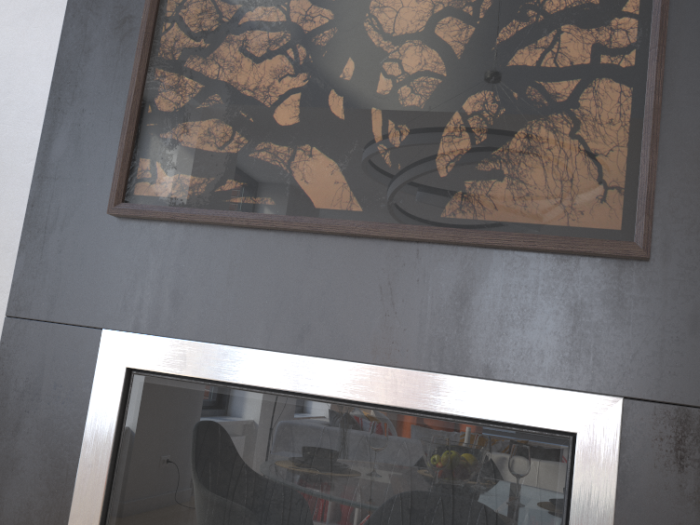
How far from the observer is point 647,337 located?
55.1 inches

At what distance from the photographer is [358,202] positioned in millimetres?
1562

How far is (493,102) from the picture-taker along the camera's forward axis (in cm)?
152

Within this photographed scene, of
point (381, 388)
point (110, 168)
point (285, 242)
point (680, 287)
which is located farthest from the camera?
point (110, 168)

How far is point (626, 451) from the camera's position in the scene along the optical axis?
54.3 inches

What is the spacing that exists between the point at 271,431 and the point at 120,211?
0.55 m

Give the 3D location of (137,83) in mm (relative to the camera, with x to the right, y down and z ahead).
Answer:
(-451, -380, 1732)

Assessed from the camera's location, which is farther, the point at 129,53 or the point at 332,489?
the point at 129,53

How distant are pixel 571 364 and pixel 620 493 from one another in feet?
0.73

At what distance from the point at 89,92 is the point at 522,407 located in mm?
1127

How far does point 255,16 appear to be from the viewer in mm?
1691

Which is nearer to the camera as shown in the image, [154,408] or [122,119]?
[154,408]

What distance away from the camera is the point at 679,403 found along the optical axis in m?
1.37

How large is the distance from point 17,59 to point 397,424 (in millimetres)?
1530

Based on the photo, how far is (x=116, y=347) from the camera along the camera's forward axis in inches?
65.6

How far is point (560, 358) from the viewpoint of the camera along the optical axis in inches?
56.4

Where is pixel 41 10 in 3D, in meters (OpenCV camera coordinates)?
(-0.86, -0.70, 2.27)

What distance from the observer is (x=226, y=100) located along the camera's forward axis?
168 centimetres

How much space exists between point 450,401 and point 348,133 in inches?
21.3

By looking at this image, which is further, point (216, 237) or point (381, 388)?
point (216, 237)

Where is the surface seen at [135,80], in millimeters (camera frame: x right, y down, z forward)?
(-455, -386, 1733)

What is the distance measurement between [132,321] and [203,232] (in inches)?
9.1

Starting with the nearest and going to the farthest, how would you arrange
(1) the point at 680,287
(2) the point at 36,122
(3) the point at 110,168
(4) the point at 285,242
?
1. (1) the point at 680,287
2. (4) the point at 285,242
3. (3) the point at 110,168
4. (2) the point at 36,122
